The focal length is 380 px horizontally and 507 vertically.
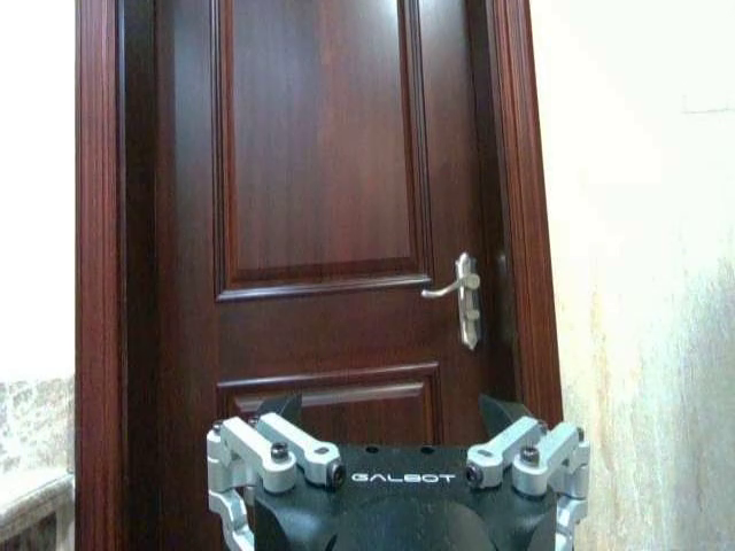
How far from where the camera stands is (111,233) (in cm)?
65.1

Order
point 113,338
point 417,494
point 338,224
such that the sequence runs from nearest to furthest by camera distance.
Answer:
1. point 417,494
2. point 113,338
3. point 338,224

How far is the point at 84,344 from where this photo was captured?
632 millimetres

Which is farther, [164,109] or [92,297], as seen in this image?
[164,109]

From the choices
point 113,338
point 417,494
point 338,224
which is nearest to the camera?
point 417,494

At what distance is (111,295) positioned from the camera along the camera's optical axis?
0.64 m

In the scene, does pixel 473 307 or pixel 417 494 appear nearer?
pixel 417 494

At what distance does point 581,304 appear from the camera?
0.67 meters

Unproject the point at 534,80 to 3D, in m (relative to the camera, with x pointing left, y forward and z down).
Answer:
(-0.302, 0.683, -0.276)

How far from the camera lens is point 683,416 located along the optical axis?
66.0cm

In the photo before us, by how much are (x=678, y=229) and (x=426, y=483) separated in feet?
2.60

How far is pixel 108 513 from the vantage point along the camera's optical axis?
1.995 ft

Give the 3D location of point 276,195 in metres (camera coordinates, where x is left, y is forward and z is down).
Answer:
(0.196, 0.773, -0.132)

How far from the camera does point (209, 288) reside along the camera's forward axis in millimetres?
750

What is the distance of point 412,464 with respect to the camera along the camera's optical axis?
5.25 inches

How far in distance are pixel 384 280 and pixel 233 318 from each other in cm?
30.7

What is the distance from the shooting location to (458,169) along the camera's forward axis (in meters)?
0.78

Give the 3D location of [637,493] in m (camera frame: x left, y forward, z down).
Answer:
(-0.470, 0.649, 0.280)

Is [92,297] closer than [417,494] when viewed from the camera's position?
No

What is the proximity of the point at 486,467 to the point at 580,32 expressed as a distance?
792mm

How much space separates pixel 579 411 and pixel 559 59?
48.9cm

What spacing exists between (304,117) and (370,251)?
0.842 feet

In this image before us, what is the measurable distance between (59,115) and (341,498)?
2.731 feet
